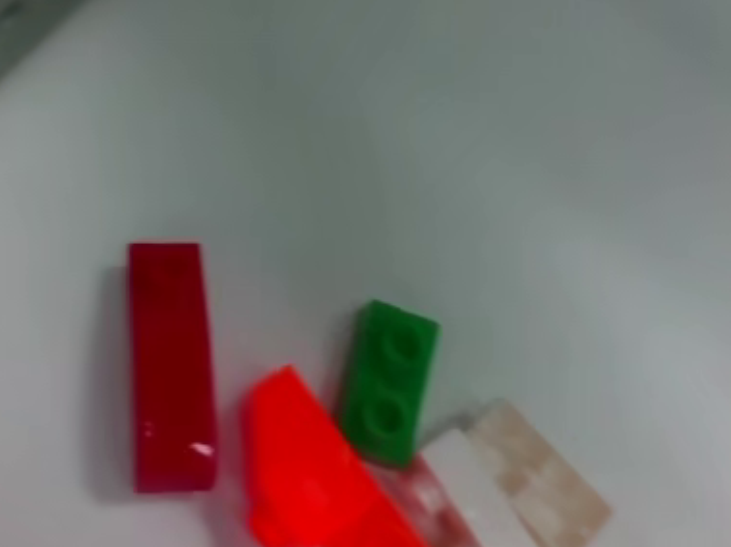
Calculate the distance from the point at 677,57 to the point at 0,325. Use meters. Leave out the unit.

0.171

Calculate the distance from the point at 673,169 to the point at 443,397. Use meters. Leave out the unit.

0.080

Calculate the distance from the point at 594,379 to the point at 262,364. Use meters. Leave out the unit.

0.073

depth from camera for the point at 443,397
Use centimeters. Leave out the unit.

25.1

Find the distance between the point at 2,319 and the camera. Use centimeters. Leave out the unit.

23.0

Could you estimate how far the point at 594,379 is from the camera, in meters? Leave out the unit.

0.261

